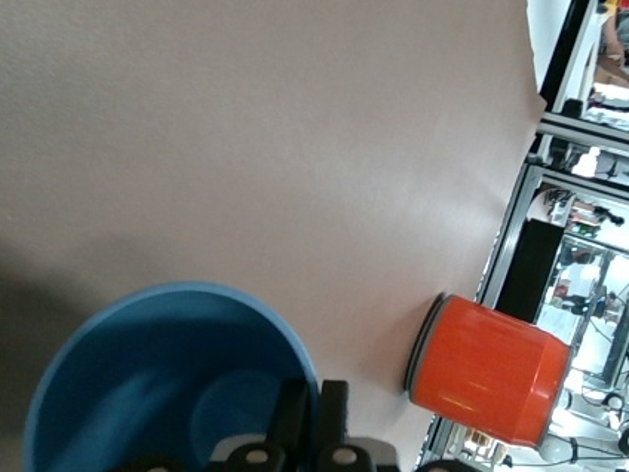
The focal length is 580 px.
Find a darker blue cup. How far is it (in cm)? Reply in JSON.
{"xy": [138, 398], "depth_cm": 17.9}
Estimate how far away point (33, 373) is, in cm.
20.3
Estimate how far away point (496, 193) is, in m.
1.10
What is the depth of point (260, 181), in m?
0.30
